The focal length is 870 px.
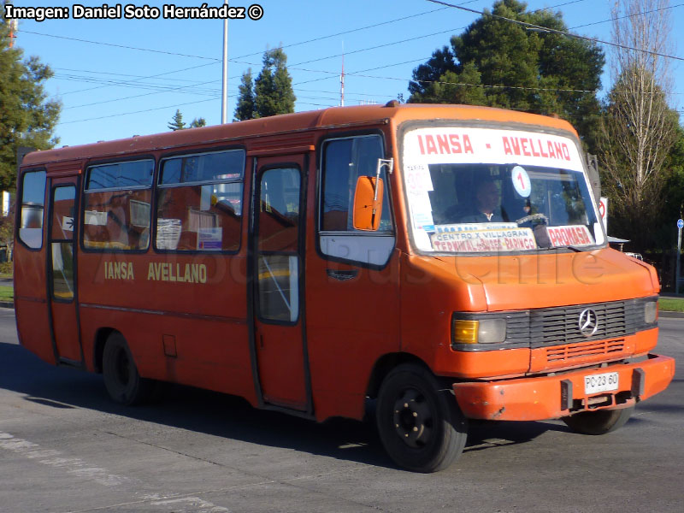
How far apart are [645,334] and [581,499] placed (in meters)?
1.90

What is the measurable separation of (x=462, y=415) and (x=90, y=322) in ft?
17.7

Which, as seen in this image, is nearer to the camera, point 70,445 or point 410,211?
point 410,211

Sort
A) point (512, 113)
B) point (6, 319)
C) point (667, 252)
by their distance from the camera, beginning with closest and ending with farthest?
point (512, 113) < point (6, 319) < point (667, 252)

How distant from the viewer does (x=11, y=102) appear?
29.9 meters

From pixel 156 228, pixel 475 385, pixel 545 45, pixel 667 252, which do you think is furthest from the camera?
pixel 545 45

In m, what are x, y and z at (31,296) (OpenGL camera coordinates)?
(-3.96, -0.51, -11.14)

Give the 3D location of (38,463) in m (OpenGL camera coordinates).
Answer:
(-2.45, -1.68, -7.07)

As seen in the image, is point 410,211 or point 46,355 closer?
point 410,211

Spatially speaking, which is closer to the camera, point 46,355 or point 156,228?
point 156,228

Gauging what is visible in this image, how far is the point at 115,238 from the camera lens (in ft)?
32.0

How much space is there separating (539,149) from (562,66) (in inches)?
1859

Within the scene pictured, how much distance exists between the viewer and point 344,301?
6.85 m

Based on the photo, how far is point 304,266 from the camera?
720 cm

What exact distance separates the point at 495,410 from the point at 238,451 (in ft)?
8.15

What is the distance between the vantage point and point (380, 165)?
6.45m

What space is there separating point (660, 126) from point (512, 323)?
3601cm

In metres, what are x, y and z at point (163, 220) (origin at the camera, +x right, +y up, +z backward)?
(-1.85, 0.38, -9.08)

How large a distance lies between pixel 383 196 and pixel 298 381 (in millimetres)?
1841

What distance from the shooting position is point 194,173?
870 cm

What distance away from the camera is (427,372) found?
248 inches

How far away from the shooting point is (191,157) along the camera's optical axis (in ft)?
28.7

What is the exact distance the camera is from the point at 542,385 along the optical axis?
6.13m
